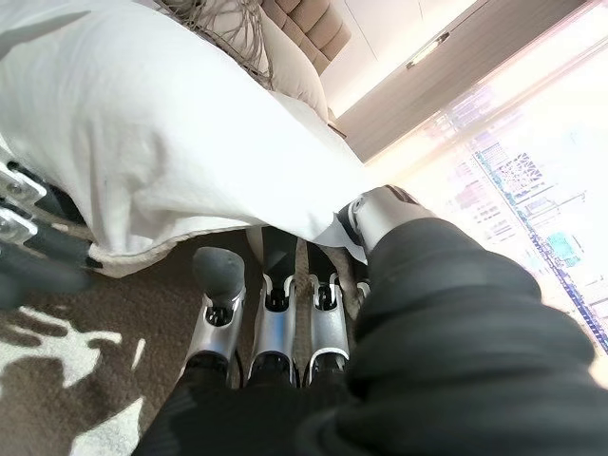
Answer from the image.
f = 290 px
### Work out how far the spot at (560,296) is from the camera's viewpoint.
~8.3 ft

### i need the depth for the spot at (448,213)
~8.9 ft

